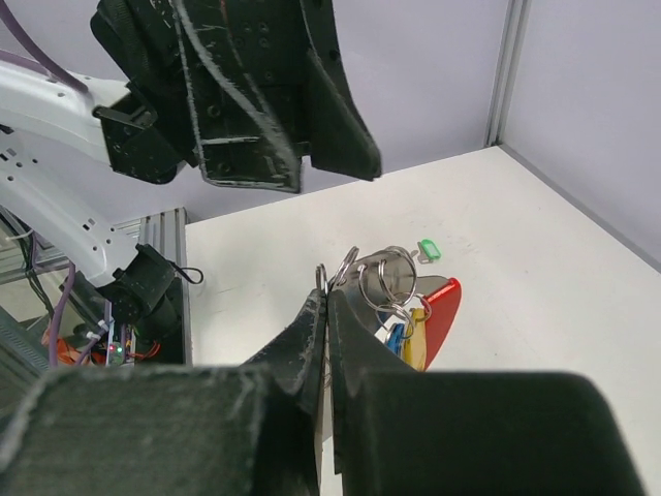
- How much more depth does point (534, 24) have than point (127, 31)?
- 49.2 centimetres
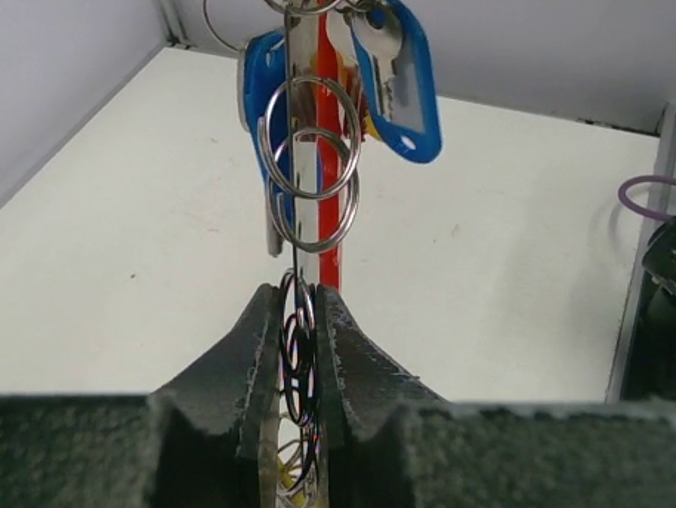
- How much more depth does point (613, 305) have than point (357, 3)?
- 42.7 centimetres
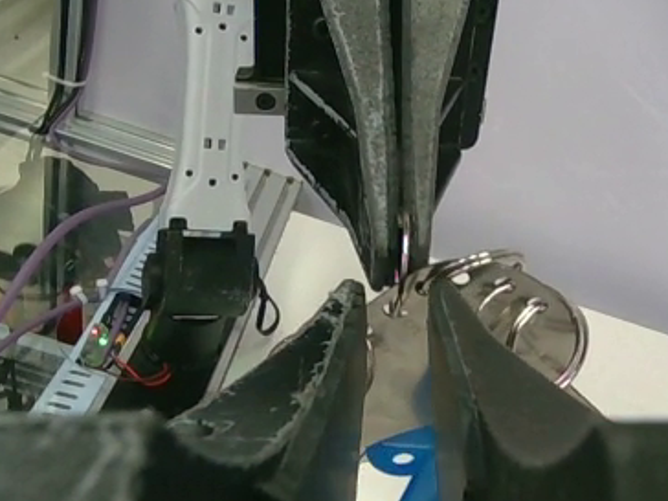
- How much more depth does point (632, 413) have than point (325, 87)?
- 54.0 centimetres
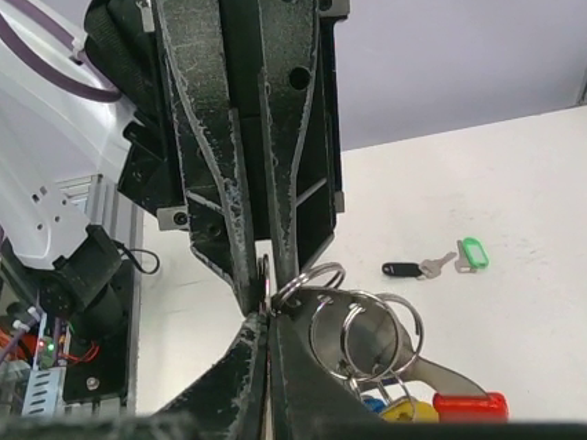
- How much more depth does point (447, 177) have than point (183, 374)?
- 19.0 centimetres
